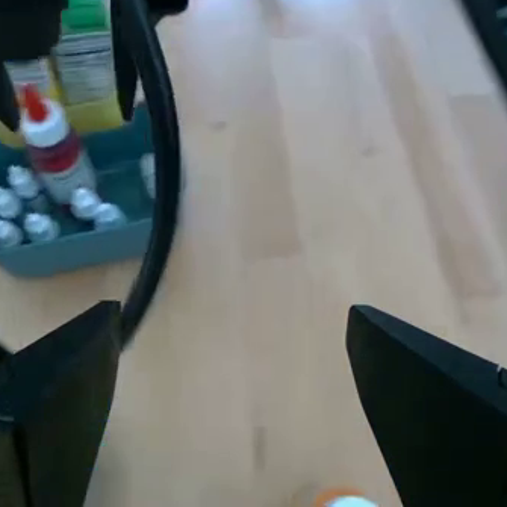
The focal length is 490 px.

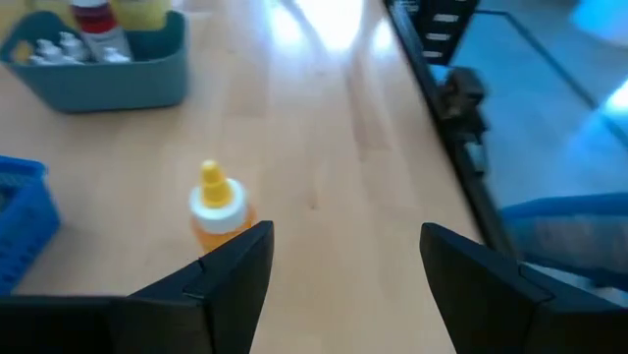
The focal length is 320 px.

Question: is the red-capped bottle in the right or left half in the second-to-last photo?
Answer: left

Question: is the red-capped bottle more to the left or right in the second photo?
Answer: left

